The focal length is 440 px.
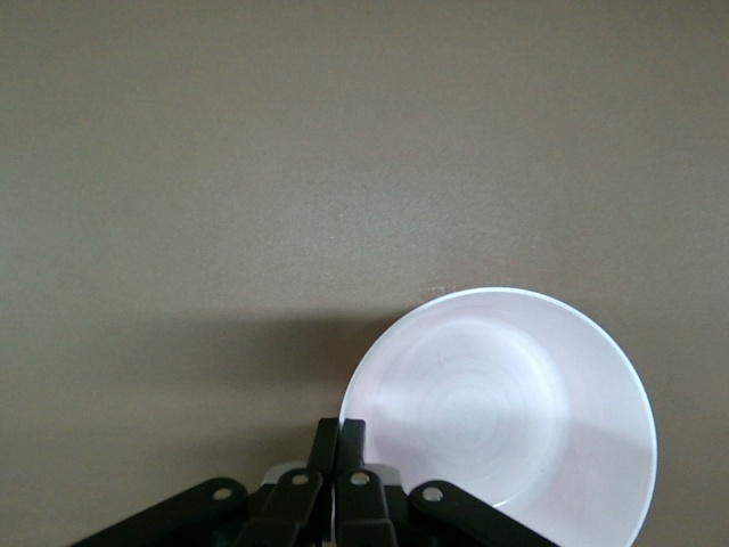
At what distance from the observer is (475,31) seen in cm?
20.3

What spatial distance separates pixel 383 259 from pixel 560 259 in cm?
8.2

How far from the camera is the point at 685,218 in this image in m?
0.204

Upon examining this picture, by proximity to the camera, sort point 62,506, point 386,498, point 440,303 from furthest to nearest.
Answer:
point 62,506, point 440,303, point 386,498

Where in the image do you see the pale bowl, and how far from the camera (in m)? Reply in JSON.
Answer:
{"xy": [502, 410], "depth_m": 0.194}

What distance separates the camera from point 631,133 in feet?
0.669

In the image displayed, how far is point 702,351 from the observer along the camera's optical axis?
0.202 m

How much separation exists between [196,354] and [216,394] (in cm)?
2.0

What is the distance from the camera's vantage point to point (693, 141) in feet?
0.670

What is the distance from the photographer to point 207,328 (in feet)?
0.651

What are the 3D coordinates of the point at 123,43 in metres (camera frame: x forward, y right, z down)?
(0.200, -0.112, -0.107)

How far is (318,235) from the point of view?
0.200 meters

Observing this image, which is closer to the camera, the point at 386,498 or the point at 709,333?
the point at 386,498

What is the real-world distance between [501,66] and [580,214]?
78 mm

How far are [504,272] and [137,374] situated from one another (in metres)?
0.172

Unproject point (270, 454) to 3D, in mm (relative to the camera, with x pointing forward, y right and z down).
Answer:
(198, -44, 79)

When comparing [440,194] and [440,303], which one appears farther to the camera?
[440,194]

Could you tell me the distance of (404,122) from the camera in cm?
20.2
